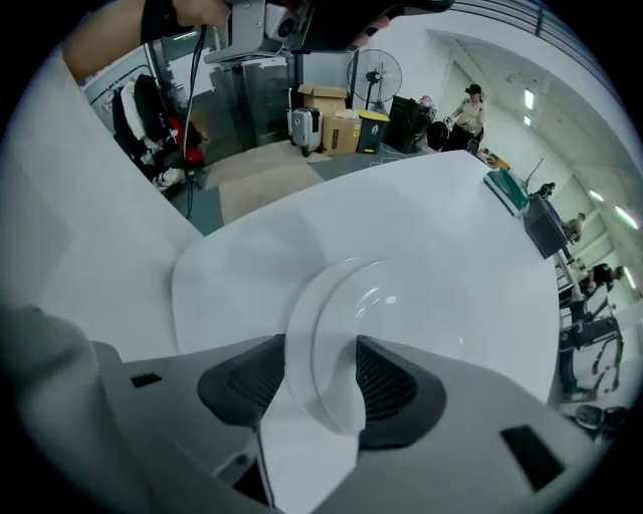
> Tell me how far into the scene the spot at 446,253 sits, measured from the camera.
161 millimetres
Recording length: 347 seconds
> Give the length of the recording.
347 seconds
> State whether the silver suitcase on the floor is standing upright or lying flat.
The silver suitcase is standing upright.
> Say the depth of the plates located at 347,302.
128 millimetres
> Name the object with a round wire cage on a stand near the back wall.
A standing fan
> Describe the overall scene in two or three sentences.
A gripper with dark ribbed fingertips holds a round white dish over a glossy white table. Behind the table is a bright indoor room with a standing fan, cardboard boxes, a suitcase and clothes on a rack. Several people and more equipment can be seen along the right side.
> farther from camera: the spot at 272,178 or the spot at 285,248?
the spot at 272,178
